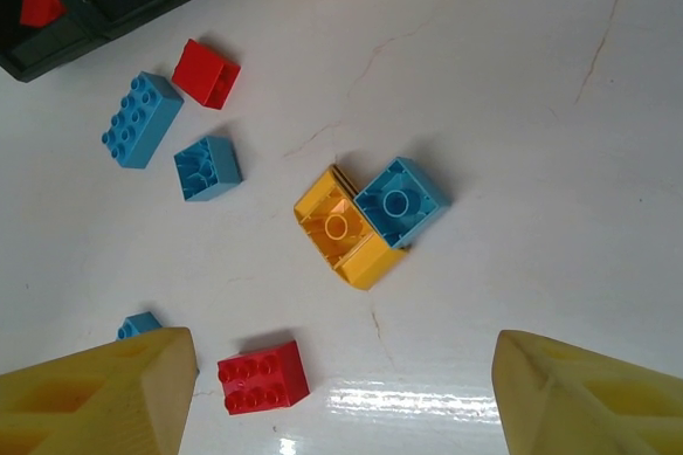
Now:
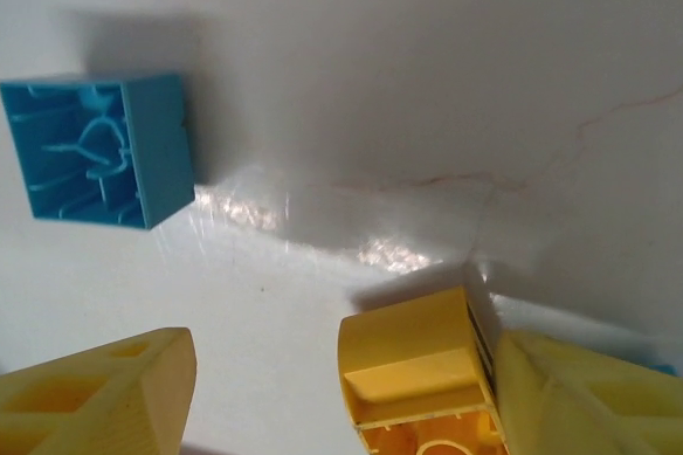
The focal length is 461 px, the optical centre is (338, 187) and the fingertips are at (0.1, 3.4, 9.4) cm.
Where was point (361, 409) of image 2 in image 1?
[300, 217]
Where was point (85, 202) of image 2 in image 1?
[201, 190]
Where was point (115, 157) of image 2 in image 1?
[210, 173]
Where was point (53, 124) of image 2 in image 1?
[191, 167]
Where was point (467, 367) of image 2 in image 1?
[332, 183]
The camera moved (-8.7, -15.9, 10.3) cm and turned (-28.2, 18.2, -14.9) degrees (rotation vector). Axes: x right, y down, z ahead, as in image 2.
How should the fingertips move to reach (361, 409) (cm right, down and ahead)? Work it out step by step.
Same point in image 1: (300, 217)
Lens distortion: small
Corrected for the turn = (300, 217) rotated by (28.2, -18.2, 14.9) degrees = (155, -67)
Parallax in y = -67 - 409 = -476 px
Pixels from centre = -67 - 187 = -254 px
Depth = (focal length * move down - pixels from centre * move ahead) / parallax = (461 * (-15.9) - (-254) * 10.3) / (-476) = (-7329.9 - (-2616.2)) / (-476) = -4713.7 / (-476) = 9.9 cm
Right of the camera = (x - centre x) * depth / focal length = (361 - 338) * 9.9 / 461 = 0.5 cm
Down from the camera = (y - centre y) * depth / focal length = (409 - 187) * 9.9 / 461 = 4.8 cm
From the fingertips = (right, down, depth) - fingertips = (0.5, 4.8, 9.9) - (0.1, 3.4, 9.4) = (0.4, 1.4, 0.5) cm
Would the fingertips close on that exact spot? maybe
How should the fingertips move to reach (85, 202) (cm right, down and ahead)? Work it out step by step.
Same point in image 1: (201, 190)
Lens distortion: small
Corrected for the turn = (201, 190) rotated by (28.2, -18.2, 14.9) degrees = (16, -156)
Parallax in y = -156 - 202 = -358 px
Pixels from centre = -156 - 187 = -343 px
Depth = (focal length * move down - pixels from centre * move ahead) / parallax = (461 * (-15.9) - (-343) * 10.3) / (-358) = (-7329.9 - (-3532.9)) / (-358) = -3797 / (-358) = 10.6 cm
Right of the camera = (x - centre x) * depth / focal length = (85 - 338) * 10.6 / 461 = -5.8 cm
Down from the camera = (y - centre y) * depth / focal length = (202 - 187) * 10.6 / 461 = 0.3 cm
From the fingertips = (right, down, depth) - fingertips = (-5.8, 0.3, 10.6) - (0.1, 3.4, 9.4) = (-5.9, -3.1, 1.2) cm
Would the fingertips close on that exact spot? no
